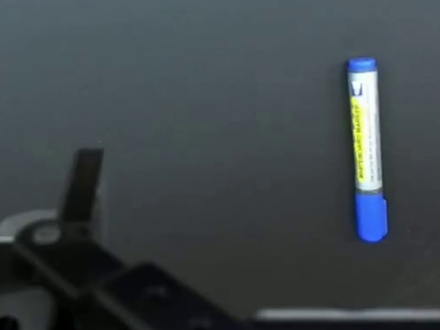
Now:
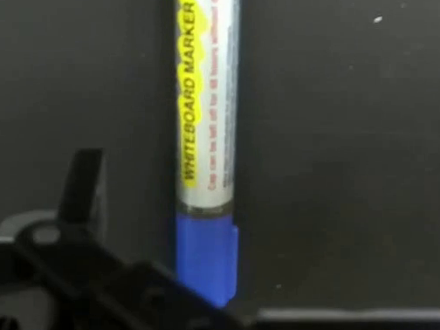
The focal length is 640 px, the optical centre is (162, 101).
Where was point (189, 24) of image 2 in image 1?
[357, 113]
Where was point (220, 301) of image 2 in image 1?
[380, 237]
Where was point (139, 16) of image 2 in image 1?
[334, 110]
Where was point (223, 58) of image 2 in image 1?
[373, 126]
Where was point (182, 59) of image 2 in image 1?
[355, 127]
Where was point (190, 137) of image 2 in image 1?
[361, 161]
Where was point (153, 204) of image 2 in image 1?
[344, 193]
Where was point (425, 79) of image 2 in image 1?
out of view
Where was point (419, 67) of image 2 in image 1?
out of view
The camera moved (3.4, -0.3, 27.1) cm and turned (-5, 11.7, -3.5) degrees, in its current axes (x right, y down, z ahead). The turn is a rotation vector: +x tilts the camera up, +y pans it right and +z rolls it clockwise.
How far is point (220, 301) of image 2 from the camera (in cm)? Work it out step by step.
In image 1: (380, 237)
Lens distortion: small
Corrected for the turn = (380, 237) rotated by (5, -11.7, 3.5) degrees = (233, 183)
Shift in y = 183 - 301 = -118 px
Pixels from centre = 183 - 101 = 82 px
Depth = (focal length · move down - pixels from centre · move ahead) / shift = (640 · (-0.3) - 82 · 27.1) / (-118) = (-192 - 2222.2) / (-118) = -2414.2 / (-118) = 20.5 cm
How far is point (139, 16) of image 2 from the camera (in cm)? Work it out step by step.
In image 1: (334, 110)
Lens distortion: small
Corrected for the turn = (334, 110) rotated by (5, -11.7, 3.5) degrees = (200, 61)
Shift in x = 200 - 139 = 61 px
Pixels from centre = 200 - 162 = 38 px
Depth = (focal length · move right - pixels from centre · move ahead) / shift = (640 · 3.4 - 38 · 27.1) / 61 = (2176 - 1029.8) / 61 = 1146.2 / 61 = 18.8 cm
